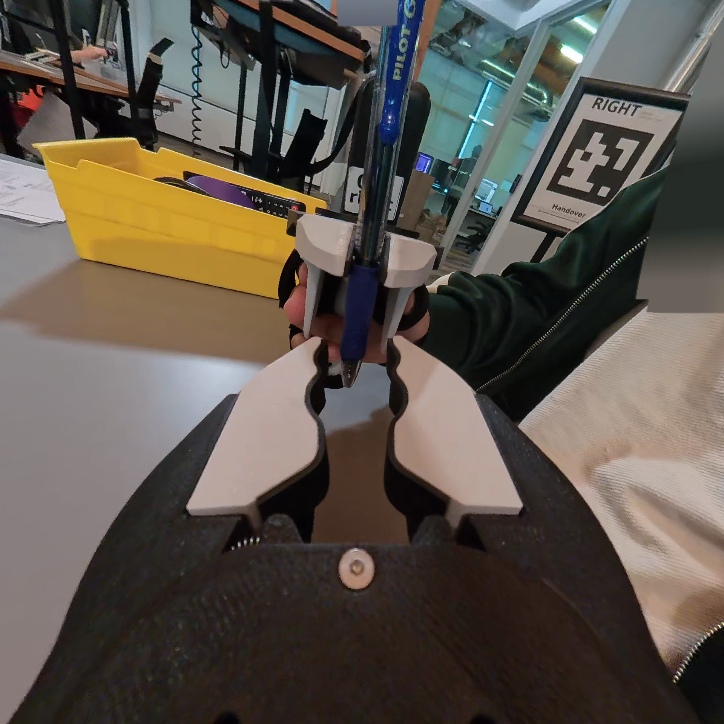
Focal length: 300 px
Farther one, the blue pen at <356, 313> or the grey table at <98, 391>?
The grey table.
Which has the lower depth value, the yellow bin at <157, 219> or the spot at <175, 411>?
The spot at <175, 411>.
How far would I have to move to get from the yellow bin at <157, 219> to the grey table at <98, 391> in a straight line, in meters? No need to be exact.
0.20 m.
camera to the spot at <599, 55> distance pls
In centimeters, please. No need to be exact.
211 cm.
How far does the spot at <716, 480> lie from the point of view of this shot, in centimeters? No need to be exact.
20 cm.
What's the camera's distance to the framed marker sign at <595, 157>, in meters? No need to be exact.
0.73 m.
